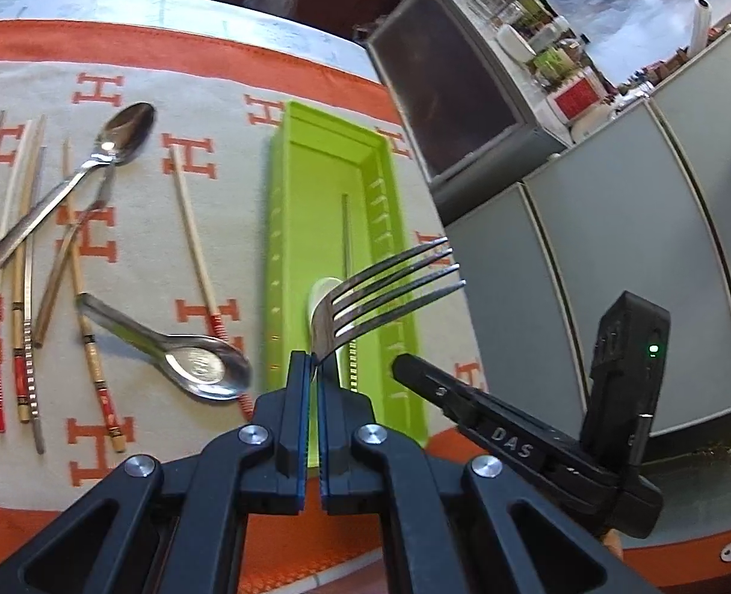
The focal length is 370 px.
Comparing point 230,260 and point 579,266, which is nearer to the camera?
point 230,260

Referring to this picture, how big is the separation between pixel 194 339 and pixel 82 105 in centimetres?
22.7

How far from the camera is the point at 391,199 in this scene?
0.343 meters

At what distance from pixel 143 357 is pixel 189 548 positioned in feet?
0.651

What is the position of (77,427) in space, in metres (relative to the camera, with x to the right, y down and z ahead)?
(-0.170, 0.086, 0.167)

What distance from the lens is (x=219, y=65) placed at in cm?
31.6

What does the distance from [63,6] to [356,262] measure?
454mm

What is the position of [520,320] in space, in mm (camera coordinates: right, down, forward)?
(317, 53, 711)

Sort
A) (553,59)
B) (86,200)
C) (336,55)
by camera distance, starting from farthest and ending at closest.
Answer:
(553,59) → (336,55) → (86,200)

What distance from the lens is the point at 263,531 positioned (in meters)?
0.216

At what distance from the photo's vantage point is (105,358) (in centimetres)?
19.2

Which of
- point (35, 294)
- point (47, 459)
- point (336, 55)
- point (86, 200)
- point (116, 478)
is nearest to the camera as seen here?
point (116, 478)

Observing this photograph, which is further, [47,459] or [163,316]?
[163,316]

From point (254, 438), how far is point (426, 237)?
0.369m

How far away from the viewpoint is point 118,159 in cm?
22.2

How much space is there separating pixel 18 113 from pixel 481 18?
1.007 metres

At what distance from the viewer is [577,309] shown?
623mm

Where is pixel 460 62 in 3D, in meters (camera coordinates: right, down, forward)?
(0.248, -0.548, 0.744)

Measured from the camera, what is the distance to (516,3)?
28.85 inches

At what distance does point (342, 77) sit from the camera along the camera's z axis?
433 millimetres

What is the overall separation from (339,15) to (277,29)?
26.66 inches

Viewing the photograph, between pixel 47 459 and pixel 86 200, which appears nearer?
pixel 47 459

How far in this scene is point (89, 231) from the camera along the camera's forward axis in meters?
0.203
